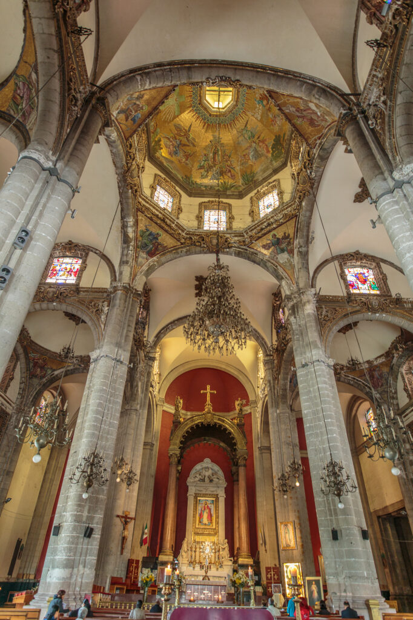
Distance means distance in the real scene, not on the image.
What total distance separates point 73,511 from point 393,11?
1279 centimetres

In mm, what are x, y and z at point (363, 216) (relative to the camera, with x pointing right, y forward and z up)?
(5843, 13766, 3492)

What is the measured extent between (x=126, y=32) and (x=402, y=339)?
14.5m

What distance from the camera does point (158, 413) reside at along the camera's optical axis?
22.5 m

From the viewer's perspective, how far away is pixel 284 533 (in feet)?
47.1

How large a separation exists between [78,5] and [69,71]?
49.5 inches

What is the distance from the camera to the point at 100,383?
11.0 m

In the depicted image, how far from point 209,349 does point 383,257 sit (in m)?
8.78

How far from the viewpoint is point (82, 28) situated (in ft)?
25.6

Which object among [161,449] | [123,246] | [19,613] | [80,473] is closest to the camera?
[19,613]

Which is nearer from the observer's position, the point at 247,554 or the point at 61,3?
the point at 61,3

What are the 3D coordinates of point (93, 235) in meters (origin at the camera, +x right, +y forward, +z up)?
(-4.39, 14.35, 2.89)

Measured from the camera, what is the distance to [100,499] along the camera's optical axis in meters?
9.49

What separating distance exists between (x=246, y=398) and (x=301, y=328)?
12373mm

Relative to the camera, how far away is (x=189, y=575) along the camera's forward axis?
16578mm

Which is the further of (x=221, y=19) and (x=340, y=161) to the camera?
(x=340, y=161)

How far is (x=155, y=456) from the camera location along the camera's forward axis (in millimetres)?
20828

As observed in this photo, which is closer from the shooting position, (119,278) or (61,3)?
(61,3)

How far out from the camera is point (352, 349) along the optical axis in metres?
16.9

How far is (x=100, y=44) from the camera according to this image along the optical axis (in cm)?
930

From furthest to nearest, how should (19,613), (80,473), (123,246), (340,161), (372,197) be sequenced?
(123,246)
(340,161)
(80,473)
(372,197)
(19,613)

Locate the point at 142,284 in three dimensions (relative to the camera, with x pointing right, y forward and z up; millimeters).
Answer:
(-2505, 14461, 985)

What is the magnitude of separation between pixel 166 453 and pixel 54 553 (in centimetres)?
1358
